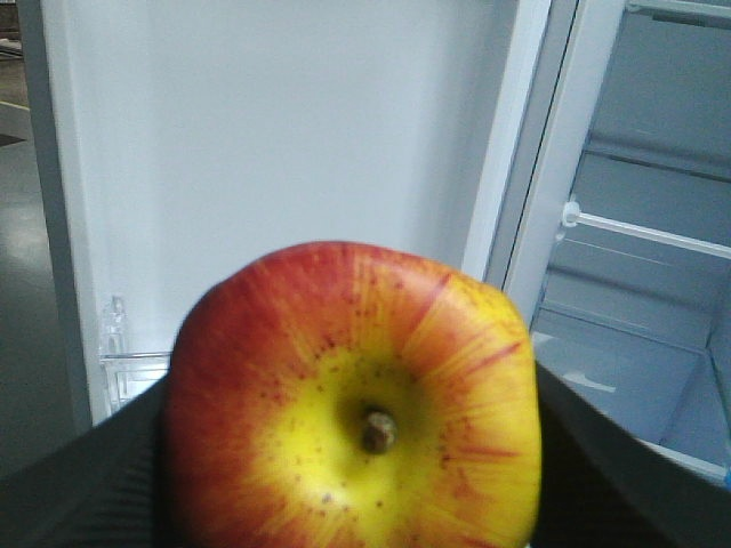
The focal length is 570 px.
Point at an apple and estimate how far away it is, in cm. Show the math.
Location: (355, 400)
Edge pixels: (166, 395), (536, 395)
Apparent size = 536 - 166 = 370 px
Real size ~ 5.8 cm
Depth = focal length * real size / apparent size = 570 * 5.8 / 370 = 8.9 cm
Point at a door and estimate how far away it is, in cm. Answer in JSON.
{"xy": [275, 137], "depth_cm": 41.9}
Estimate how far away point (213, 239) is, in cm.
45.0
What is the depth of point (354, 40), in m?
0.395
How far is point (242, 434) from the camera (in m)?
0.083
